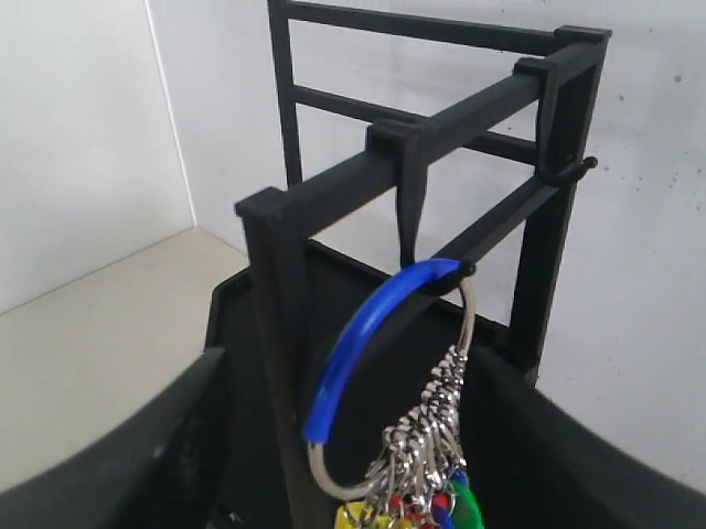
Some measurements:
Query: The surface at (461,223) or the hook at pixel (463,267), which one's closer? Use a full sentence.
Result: Comparing how far the hook at pixel (463,267) and the surface at (461,223) are from the camera, the nearer is the hook at pixel (463,267).
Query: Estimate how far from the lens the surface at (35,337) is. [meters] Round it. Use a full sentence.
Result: The surface at (35,337) lies at roughly 0.66 meters from the camera.
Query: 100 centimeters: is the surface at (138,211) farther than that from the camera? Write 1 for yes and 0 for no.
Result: 0
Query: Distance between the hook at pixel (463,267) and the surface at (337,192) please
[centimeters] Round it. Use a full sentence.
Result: The Euclidean distance from the hook at pixel (463,267) to the surface at (337,192) measures 6 centimeters.
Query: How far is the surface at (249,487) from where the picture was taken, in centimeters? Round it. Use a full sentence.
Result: In camera coordinates, the surface at (249,487) has a depth of 30 centimeters.
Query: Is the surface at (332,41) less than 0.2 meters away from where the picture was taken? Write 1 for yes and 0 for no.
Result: 0
